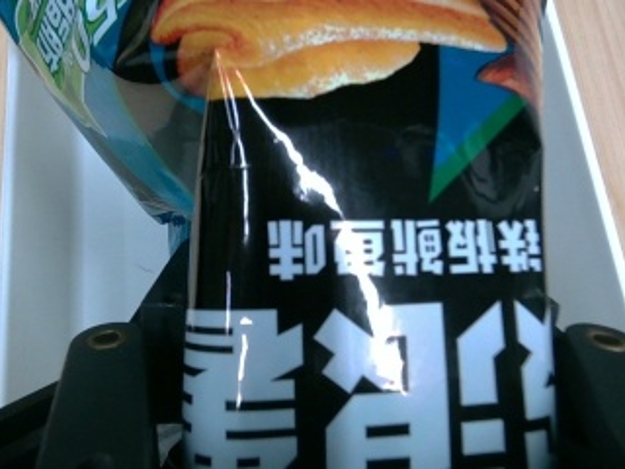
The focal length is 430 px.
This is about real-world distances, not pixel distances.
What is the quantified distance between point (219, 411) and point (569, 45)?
333 millimetres

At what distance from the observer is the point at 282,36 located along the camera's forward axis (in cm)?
6.3

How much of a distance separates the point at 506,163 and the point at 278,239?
3.7 cm

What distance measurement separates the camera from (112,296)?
0.551ft

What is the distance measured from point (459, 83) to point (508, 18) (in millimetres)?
14

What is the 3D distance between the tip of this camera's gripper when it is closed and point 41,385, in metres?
0.11

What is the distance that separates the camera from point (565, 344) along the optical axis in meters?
0.08

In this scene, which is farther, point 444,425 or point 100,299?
point 100,299

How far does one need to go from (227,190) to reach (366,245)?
22mm

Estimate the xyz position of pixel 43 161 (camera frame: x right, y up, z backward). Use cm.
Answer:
(-10.5, 2.9, -16.0)

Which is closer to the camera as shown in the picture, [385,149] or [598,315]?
[385,149]

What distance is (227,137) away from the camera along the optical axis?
0.06m

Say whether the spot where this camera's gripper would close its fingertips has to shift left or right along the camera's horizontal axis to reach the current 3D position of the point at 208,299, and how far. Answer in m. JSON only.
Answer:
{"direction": "left", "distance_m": 0.018}

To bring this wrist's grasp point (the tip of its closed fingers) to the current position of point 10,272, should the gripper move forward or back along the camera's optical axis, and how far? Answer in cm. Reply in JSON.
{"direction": "forward", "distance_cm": 2.4}

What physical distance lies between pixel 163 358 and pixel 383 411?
43mm

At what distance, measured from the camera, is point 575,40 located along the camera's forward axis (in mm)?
295

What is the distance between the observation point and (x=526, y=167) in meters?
0.07

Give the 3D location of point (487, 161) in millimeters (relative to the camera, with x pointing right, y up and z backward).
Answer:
(26, 11, -66)

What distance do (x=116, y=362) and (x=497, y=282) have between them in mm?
62

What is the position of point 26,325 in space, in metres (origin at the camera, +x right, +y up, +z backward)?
(-0.099, -0.031, -0.140)

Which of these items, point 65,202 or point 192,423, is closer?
point 192,423

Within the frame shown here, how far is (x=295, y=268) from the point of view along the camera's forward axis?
61mm

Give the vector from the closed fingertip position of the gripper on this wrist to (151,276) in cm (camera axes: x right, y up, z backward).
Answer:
(-7.1, -0.9, -6.2)

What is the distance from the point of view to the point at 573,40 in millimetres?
294

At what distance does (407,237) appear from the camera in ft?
0.21
